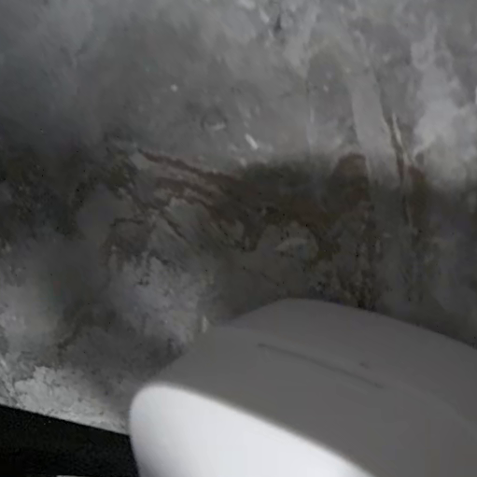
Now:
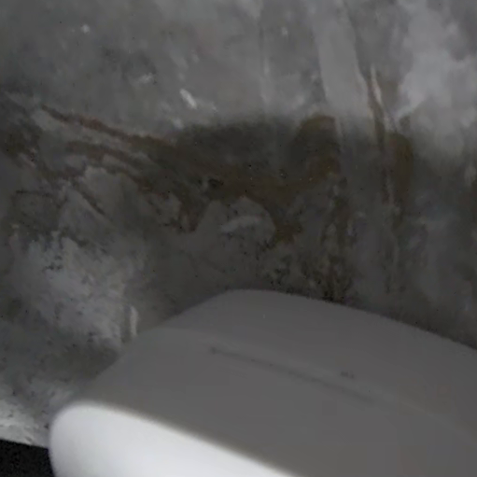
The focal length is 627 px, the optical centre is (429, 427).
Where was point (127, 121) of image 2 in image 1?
[203, 161]
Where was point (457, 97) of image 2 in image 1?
[460, 137]
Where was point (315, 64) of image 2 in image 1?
[349, 113]
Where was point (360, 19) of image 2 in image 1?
[383, 76]
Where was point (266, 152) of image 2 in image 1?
[311, 185]
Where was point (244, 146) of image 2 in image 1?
[294, 180]
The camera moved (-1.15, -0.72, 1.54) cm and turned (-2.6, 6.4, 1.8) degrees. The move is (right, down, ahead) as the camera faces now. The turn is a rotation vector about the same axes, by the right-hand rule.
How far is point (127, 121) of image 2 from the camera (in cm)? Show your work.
In image 1: (203, 161)
Lens distortion: small, but non-square pixels can throw off triangulation
Estimated depth ≈ 11.3 cm
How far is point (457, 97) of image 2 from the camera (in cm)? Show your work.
In image 1: (460, 137)
Lens distortion: small, but non-square pixels can throw off triangulation
Estimated depth ≈ 8.5 cm
